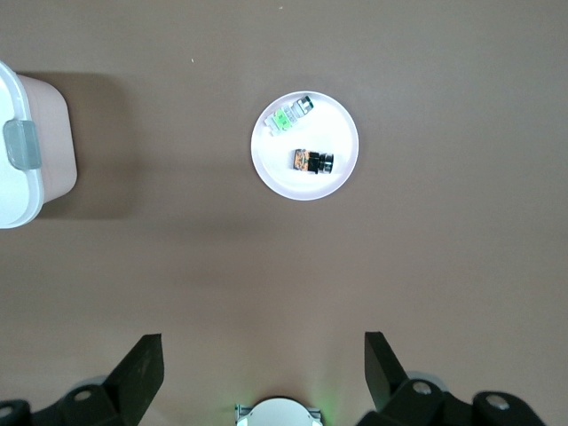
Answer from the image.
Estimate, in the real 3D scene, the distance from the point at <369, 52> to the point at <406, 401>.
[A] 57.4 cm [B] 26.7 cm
A
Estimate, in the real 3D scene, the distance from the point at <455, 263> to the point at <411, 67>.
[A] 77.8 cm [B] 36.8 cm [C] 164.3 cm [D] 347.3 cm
B
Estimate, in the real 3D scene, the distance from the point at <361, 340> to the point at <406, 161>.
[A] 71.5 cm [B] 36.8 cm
B
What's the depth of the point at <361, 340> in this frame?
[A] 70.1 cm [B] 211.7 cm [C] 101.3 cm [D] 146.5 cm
A
